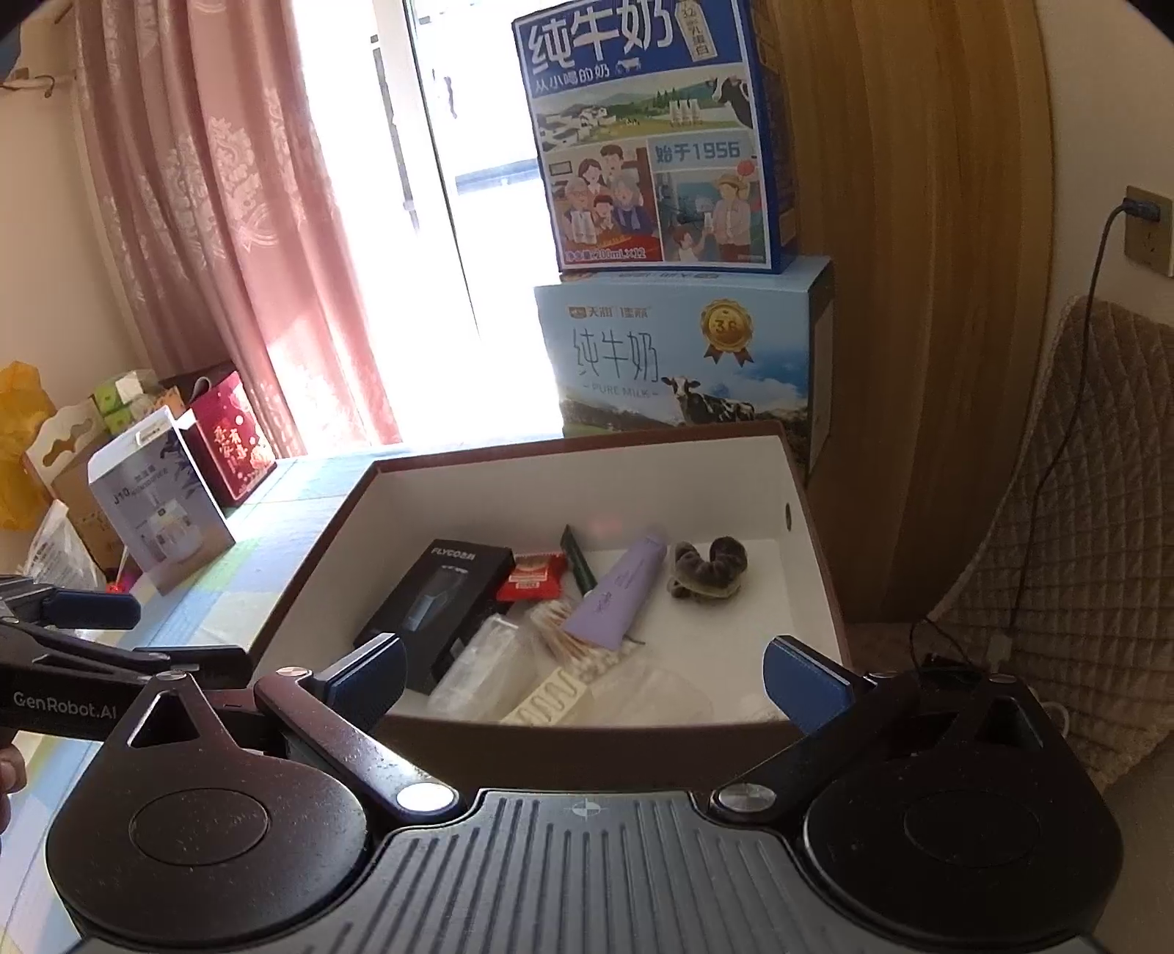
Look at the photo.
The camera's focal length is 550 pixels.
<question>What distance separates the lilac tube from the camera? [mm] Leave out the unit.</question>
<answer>395</answer>
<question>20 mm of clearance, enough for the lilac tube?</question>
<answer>no</answer>
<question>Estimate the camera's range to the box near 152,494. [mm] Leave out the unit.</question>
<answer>506</answer>
